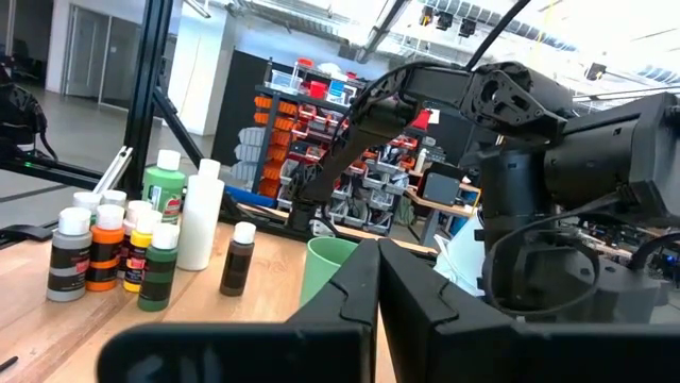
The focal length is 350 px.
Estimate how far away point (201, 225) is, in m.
0.494
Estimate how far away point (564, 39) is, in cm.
367.1
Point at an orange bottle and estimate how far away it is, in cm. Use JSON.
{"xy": [107, 229], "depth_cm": 39.5}
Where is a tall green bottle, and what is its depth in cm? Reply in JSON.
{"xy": [164, 177], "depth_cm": 46.3}
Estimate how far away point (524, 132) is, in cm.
26.1
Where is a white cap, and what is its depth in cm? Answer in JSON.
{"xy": [74, 216], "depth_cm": 36.3}
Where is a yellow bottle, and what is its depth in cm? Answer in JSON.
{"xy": [150, 218], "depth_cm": 41.4}
